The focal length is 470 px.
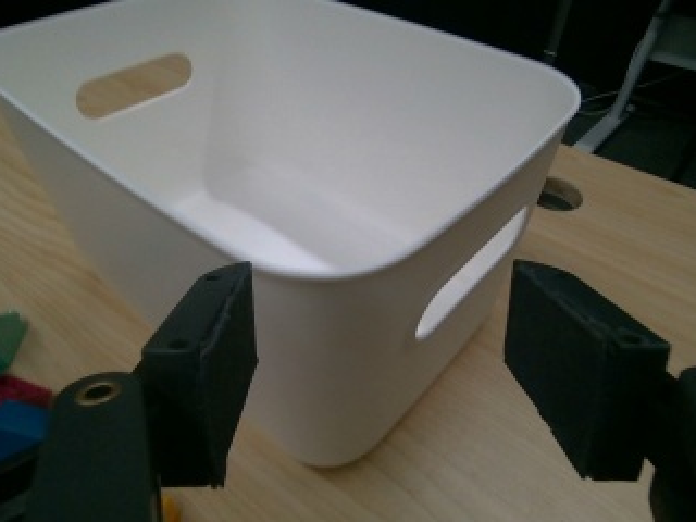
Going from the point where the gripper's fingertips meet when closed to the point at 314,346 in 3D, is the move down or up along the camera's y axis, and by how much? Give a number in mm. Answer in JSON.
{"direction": "down", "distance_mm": 21}

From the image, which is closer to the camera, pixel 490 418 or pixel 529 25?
pixel 490 418

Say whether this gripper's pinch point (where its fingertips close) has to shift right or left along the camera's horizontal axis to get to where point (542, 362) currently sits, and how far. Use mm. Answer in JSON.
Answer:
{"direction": "right", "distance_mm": 27}

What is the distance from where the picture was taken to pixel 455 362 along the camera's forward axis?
278 mm

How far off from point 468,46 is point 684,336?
0.733 ft

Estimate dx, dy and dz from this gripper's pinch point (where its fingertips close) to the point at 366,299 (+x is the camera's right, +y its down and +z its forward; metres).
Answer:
(-0.002, 0.004, 0.019)

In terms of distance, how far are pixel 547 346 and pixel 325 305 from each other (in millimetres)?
60

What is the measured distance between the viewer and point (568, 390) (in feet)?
0.254

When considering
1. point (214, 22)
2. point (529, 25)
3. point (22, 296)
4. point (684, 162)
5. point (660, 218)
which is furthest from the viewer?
point (529, 25)

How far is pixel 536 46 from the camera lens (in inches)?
80.98

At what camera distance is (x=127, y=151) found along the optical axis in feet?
1.082

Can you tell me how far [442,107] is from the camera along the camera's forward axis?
0.262 meters

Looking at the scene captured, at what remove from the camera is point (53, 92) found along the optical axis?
27.7cm

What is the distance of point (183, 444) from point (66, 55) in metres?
0.290

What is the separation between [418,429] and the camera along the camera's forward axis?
0.814 feet

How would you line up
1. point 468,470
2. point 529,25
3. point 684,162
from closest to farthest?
point 468,470 < point 684,162 < point 529,25

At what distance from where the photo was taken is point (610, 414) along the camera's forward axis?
2.77 inches

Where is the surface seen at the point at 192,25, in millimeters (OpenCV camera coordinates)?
(-106, -161, 320)

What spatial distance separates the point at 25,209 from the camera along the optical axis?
0.369m

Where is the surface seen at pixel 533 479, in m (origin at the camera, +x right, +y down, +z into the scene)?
(0.091, 0.107, 0.231)

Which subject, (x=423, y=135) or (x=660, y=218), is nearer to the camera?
(x=423, y=135)

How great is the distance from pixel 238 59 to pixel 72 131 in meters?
0.124

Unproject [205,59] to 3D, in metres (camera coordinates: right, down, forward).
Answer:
(-0.103, -0.145, 0.338)

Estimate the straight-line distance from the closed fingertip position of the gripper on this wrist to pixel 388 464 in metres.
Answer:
0.155

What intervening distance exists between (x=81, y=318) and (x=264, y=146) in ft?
0.617

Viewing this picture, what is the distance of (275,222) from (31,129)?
17.9cm

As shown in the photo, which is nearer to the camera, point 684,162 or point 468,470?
point 468,470
